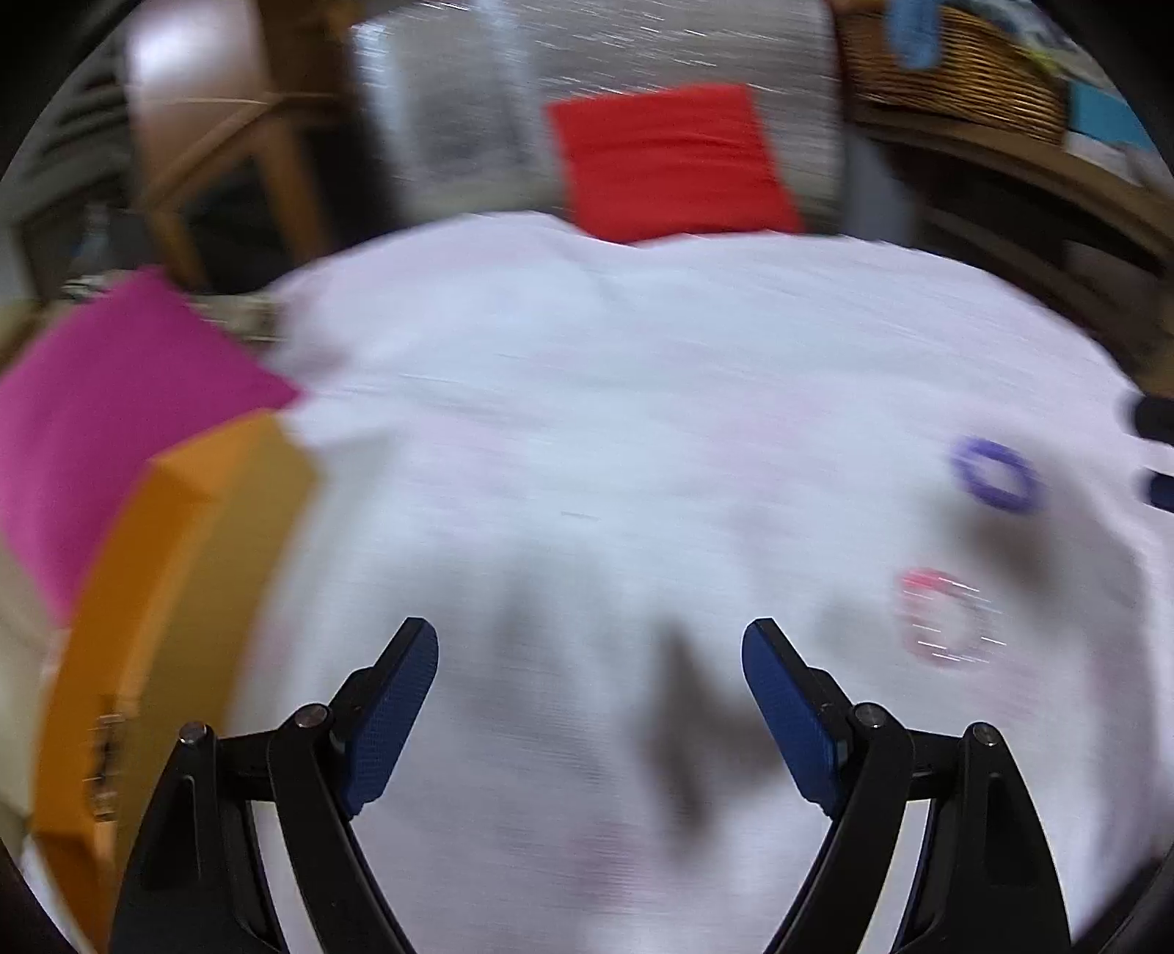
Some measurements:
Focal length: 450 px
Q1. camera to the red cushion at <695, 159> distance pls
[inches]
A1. 23.5 inches.

